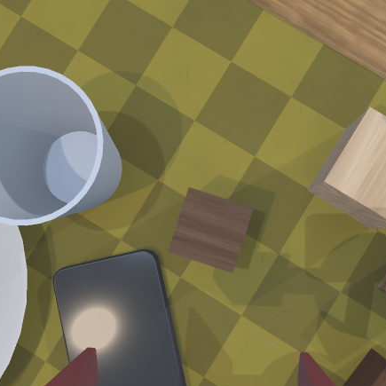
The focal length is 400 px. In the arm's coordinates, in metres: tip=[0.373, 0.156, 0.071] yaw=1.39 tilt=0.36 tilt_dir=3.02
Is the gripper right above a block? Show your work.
Block: pixel (210, 230)
Where the gripper would land: (212, 310)
Gap right in the picture ≈ 0.001 m
Gap up in the picture ≈ 0.056 m
Picture right, in the arm's axes = (cos(yaw), sin(yaw)) = (cos(1.39), sin(1.39)) = (0.180, 0.984)
Picture up, in the arm's axes = (-sin(yaw), cos(yaw)) = (-0.984, 0.180)
Move = gap right × picture right + gap up × picture up = 0.001 × (0.180, 0.984) + 0.056 × (-0.984, 0.180) = (-0.055, 0.011) m
New position = tip + move = (0.373, 0.156) + (-0.055, 0.011) = (0.318, 0.167) m
Distance to move = √((-0.055)² + 0.011²) = 0.056 m
Lined up (within 0.02 m)? 0.056 ≥ 0.02, so no
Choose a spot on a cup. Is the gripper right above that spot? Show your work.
Cup: pixel (29, 148)
Where the gripper would land: (212, 310)
Gap right in the picture ≈ -0.124 m
Gap up in the picture ≈ 0.109 m
Picture right, in the arm's axes = (cos(yaw), sin(yaw)) = (cos(1.39), sin(1.39)) = (0.180, 0.984)
Picture up, in the arm's axes = (-sin(yaw), cos(yaw)) = (-0.984, 0.180)
Move = gap right × picture right + gap up × picture up = -0.124 × (0.180, 0.984) + 0.109 × (-0.984, 0.180) = (-0.130, -0.102) m
New position = tip + move = (0.373, 0.156) + (-0.130, -0.102) = (0.243, 0.054) m
Distance to move = √((-0.130)² + (-0.102)²) = 0.165 m
Lined up (within 0.02 m)? 0.165 ≥ 0.02, so no
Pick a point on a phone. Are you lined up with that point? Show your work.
Phone: pixel (125, 340)
Where the gripper would land: (212, 310)
Gap right in the picture ≈ -0.057 m
Gap up in the picture ≈ -0.020 m
Picture right, in the arm's axes = (cos(yaw), sin(yaw)) = (cos(1.39), sin(1.39)) = (0.180, 0.984)
Picture up, in the arm's axes = (-sin(yaw), cos(yaw)) = (-0.984, 0.180)
Move = gap right × picture right + gap up × picture up = -0.057 × (0.180, 0.984) + (-0.020) × (-0.984, 0.180) = (0.009, -0.060) m
New position = tip + move = (0.373, 0.156) + (0.009, -0.060) = (0.382, 0.096) m
Distance to move = √(0.009² + (-0.060)²) = 0.061 m
Lined up (within 0.02 m)? 0.061 ≥ 0.02, so no
